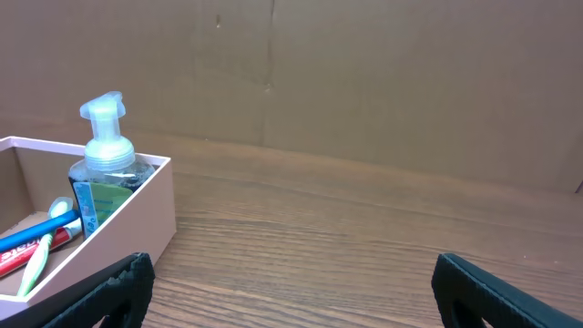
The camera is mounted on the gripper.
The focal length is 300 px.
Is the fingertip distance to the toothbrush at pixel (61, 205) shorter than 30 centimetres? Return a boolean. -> False
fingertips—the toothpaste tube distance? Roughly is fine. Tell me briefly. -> approx 33 centimetres
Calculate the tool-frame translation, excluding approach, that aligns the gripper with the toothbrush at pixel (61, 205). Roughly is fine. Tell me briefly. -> Move 26 centimetres to the left and 11 centimetres down.
